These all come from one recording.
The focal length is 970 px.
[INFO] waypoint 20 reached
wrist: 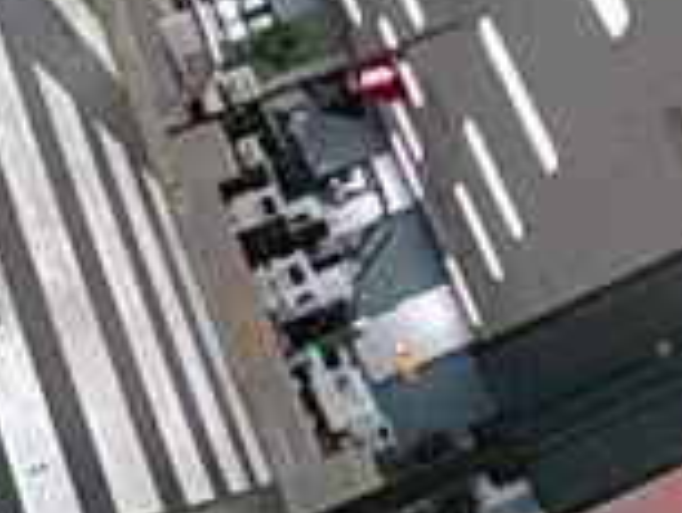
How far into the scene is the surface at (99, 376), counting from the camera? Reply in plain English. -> That's 12.0 feet.
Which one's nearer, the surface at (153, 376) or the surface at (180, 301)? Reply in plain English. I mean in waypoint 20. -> The surface at (153, 376) is closer.
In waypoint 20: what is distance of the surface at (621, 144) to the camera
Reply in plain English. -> The depth is 17.4 feet.
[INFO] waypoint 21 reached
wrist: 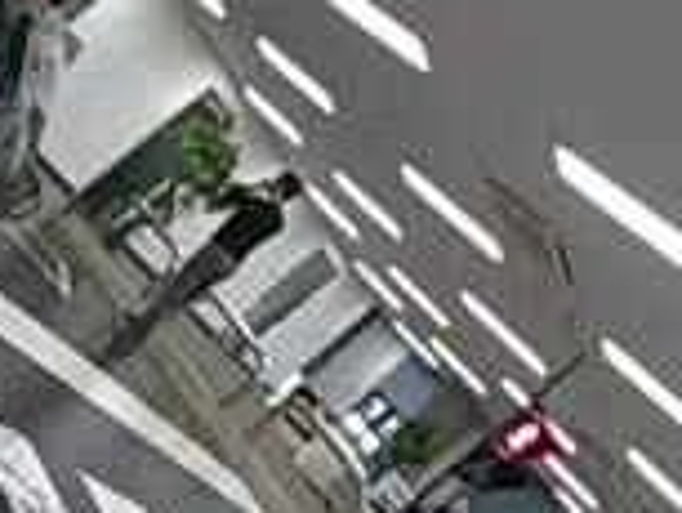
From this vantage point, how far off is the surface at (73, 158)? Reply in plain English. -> Approximately 28.9 feet.
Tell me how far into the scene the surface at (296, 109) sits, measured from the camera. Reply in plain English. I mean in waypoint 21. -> Roughly 28.4 feet.
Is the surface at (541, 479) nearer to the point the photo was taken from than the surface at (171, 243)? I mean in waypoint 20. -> Yes
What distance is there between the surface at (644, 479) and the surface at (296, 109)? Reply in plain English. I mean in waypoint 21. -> Around 14.2 feet, point to point.
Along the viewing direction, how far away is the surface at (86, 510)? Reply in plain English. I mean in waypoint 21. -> 11.7 feet or so.
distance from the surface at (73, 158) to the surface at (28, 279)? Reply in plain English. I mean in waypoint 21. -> It's about 9.8 feet.
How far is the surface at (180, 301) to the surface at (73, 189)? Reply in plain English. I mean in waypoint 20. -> Roughly 5.4 feet in a straight line.
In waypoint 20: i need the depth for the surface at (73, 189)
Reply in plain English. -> It's 14.4 feet away.
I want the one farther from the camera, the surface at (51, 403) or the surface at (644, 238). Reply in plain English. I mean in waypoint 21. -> The more distant is the surface at (644, 238).
